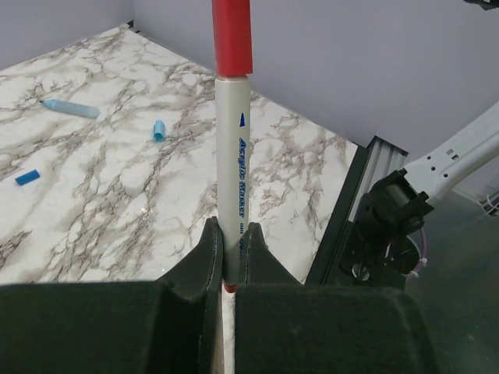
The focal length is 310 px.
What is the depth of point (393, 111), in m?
0.705
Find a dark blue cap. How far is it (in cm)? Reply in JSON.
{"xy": [26, 178], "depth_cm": 46.3}
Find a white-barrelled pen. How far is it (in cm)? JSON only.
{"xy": [232, 164], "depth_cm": 11.2}
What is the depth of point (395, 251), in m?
0.555
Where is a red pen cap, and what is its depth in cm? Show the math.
Position in the image: (232, 35)
Edge pixels: (214, 39), (251, 37)
Size in pixels = √((251 - 214)² + (39 - 37)²) = 37 px
Actual size ≈ 1.2 cm
Distance from the camera = focal length × actual size / size in pixels = 310 × 1.2 / 37 = 10.1 cm
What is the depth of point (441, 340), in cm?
46.9
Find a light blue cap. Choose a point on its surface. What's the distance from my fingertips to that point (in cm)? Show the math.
Where the fingertips would meet: pixel (238, 229), depth ≈ 14.9 cm
Light blue cap: pixel (159, 130), depth ≈ 57.9 cm
Forward = object depth - fingertip depth = 57.9 - 14.9 = 43.0 cm
Right of the fingertips ≈ -16.9 cm
Down from the fingertips ≈ -13.3 cm
Total distance = √(forward² + right² + down²) = √(43.0² + (-16.9)² + (-13.3)²) = 48.1 cm
